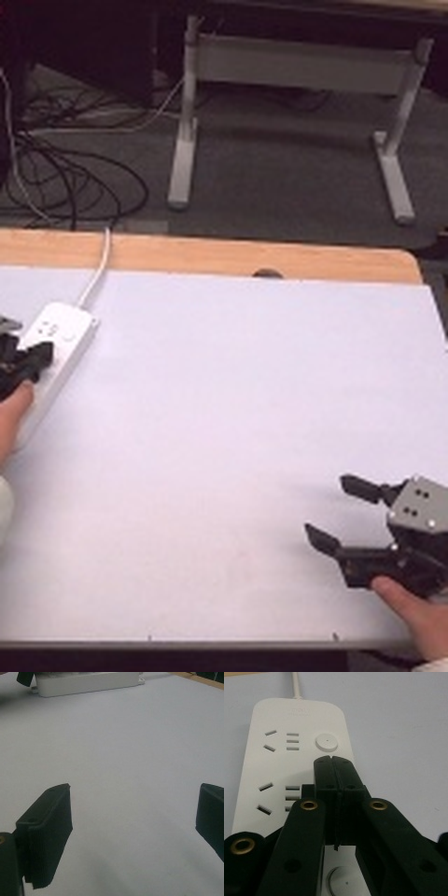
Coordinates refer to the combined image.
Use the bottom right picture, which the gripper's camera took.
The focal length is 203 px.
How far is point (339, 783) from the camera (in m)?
0.085
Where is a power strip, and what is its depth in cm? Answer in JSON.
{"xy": [272, 770], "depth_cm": 11.5}
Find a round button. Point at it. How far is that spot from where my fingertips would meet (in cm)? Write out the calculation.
Where the fingertips would meet: at (325, 775), depth ≈ 10.8 cm
Round button: at (327, 743), depth ≈ 13.0 cm
Ahead = object depth - fingertip depth = 13.0 - 10.8 = 2.2 cm
Right of the fingertips ≈ 0.2 cm
Down from the fingertips ≈ -2.1 cm
Distance = sqrt(ahead^2 + right^2 + down^2) = sqrt(2.2^2 + 0.2^2 + (-2.1)^2) = 3.0 cm
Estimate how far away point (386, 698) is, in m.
0.239
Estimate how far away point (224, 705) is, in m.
0.191
